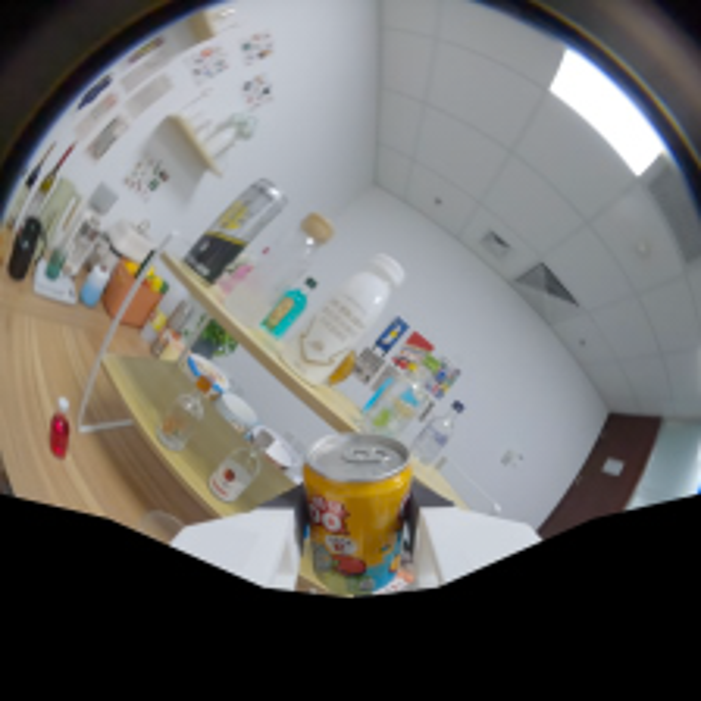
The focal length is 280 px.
How far from the camera would you say the big white bottle at (348, 317) is?
Answer: The camera is 0.25 meters from the big white bottle at (348, 317).
Distance of point (226, 442) from the lens?
Answer: 0.37 meters, roughly.
Is the gap between the camera and point (364, 383) smaller than 5 meters?
Answer: Yes.
From this vantage point, how far off is the yellow can at (355, 508)?
Answer: 0.09 meters, roughly.
What's the depth of the white ceiling at (517, 189) in this frame?
Answer: Depth: 1.21 meters.
Estimate, in the real 3D scene, the distance from point (226, 442) to the big white bottle at (348, 317).
Answer: Just about 0.27 meters.
How far away does point (392, 323) sit from the point where this was shot?
Answer: 2.10 meters, roughly.
ok so point (248, 477) and point (320, 204), which one is further away from the camera in this shot
Answer: Point (320, 204) is more distant.
